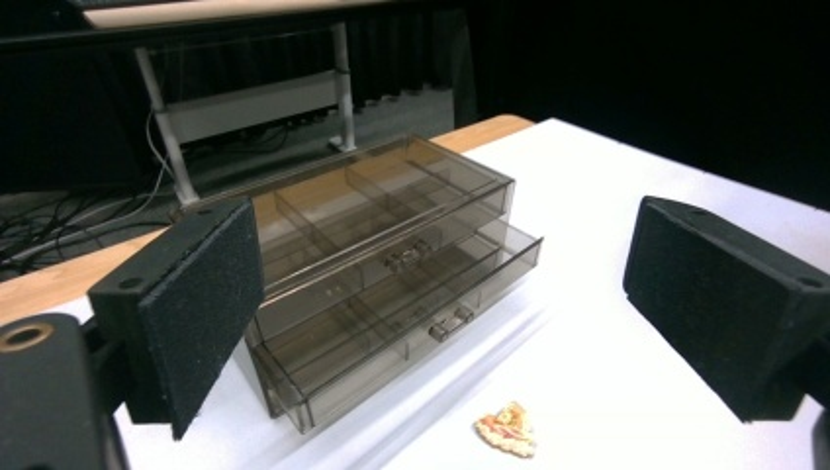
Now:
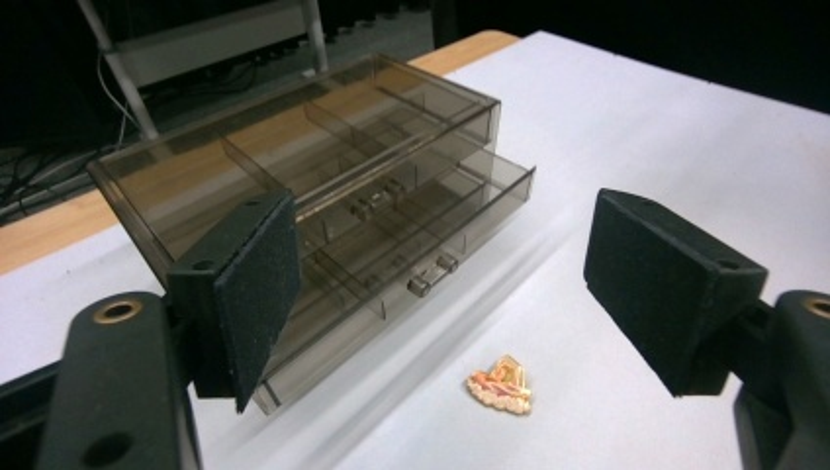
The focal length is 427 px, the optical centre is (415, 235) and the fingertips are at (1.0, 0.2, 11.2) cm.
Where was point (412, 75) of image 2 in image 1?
[438, 153]
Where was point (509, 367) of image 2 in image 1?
[515, 412]
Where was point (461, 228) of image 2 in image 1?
[476, 285]
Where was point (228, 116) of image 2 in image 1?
[284, 178]
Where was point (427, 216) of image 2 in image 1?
[447, 274]
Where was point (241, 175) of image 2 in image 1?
[290, 228]
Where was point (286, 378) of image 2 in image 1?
[323, 402]
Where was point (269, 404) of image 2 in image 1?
[306, 423]
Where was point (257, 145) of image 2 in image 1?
[305, 203]
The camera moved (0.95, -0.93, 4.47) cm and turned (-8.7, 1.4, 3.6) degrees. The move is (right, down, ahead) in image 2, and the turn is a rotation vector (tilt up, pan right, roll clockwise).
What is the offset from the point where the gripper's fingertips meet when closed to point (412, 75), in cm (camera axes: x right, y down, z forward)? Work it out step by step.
Same point in image 1: (438, 153)
Lens distortion: small, but the parallax is too slight for a reliable depth
Estimated depth ≈ 34.1 cm
Right of the camera = (x − centre x) × depth / focal length = (412 − 415) × 34.1 / 427 = -0.2 cm
Down from the camera = (y − centre y) × depth / focal length = (75 − 235) × 34.1 / 427 = -12.8 cm
Offset = (right, down, depth) − fingertips = (-0.2, -12.8, 34.1) − (1.0, 0.2, 11.2) = (-1.2, -13.0, 22.9) cm
Would the fingertips close on that exact spot? no
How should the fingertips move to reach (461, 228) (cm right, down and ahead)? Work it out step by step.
Same point in image 1: (476, 285)
Lens distortion: small, but the parallax is too slight for a reliable depth
Estimated depth ≈ 26.3 cm
Right of the camera = (x − centre x) × depth / focal length = (461 − 415) × 26.3 / 427 = 2.8 cm
Down from the camera = (y − centre y) × depth / focal length = (228 − 235) × 26.3 / 427 = -0.4 cm
Offset = (right, down, depth) − fingertips = (2.8, -0.4, 26.3) − (1.0, 0.2, 11.2) = (1.8, -0.6, 15.1) cm
Would the fingertips close on that exact spot? no
